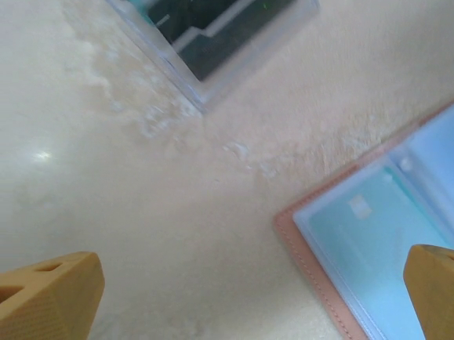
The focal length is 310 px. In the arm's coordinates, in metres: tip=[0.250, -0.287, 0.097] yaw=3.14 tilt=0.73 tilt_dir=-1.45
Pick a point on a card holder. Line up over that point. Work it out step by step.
Card holder: pixel (310, 258)
Where the gripper would land: (265, 249)
Gap right in the image: about 0.025 m
Gap up in the image: about -0.004 m
Image right, in the arm's axes = (cos(yaw), sin(yaw)) = (cos(3.14), sin(3.14)) = (-1.000, 0.002)
Image up, in the arm's axes = (-sin(yaw), cos(yaw)) = (-0.002, -1.000)
Move = gap right * image right + gap up * image up = 0.025 * (-1.000, 0.002) + (-0.004) * (-0.002, -1.000) = (-0.025, 0.004) m
Target = tip + move = (0.250, -0.287) + (-0.025, 0.004) = (0.225, -0.283) m
Length of the move = sqrt((-0.025)^2 + 0.004^2) = 0.025 m
Lined up before the move (within 0.02 m)? 0.025 >= 0.02, so no
